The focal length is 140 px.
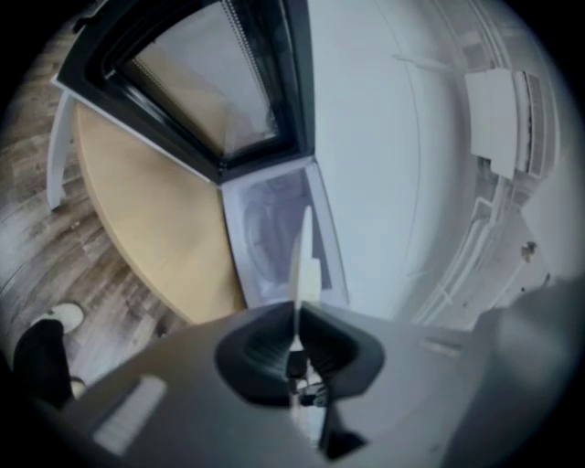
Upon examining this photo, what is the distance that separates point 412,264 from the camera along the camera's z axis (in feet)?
5.347

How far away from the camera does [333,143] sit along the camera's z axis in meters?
0.863

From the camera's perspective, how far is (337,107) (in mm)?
736

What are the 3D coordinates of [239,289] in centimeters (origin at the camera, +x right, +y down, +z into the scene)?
(-13.8, 14.0, 31.4)

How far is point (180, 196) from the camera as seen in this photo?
7.50 inches

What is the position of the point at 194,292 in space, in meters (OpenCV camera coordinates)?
(-0.163, 0.097, 0.183)

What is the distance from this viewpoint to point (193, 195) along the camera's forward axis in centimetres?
22.2

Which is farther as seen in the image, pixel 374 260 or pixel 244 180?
pixel 374 260

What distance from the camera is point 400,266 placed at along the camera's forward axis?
1.610 meters

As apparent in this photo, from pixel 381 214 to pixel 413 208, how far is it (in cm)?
43.5

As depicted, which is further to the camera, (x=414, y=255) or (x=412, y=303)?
(x=412, y=303)

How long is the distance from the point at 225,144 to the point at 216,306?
300mm

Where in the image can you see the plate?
[302,260]

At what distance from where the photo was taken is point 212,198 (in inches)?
11.10

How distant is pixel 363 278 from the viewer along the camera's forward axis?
1.622m

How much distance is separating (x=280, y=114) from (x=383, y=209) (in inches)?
51.61

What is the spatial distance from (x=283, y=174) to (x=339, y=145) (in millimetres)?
834

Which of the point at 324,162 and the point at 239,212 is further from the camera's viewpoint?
the point at 324,162
